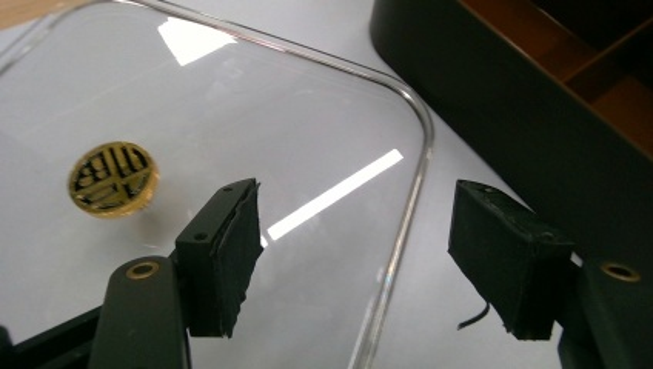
(1) Guess how far the round gold sticker @ (113, 179) is from the lens.
Solution: 0.136m
(2) What is the distance between the camera and the surface at (533, 80)?
Solution: 0.135m
(3) Let me know the depth of the surface at (308, 19).
Solution: 0.229m
(4) What's the distance from my viewpoint to the surface at (509, 91)?
Solution: 0.147m
(5) Does the camera see the surface at (633, 86) at a greater distance than the surface at (338, 348)? Answer yes or no.
Solution: Yes
(6) I want to know how far the surface at (259, 345) is from the camera.
Solution: 0.145m
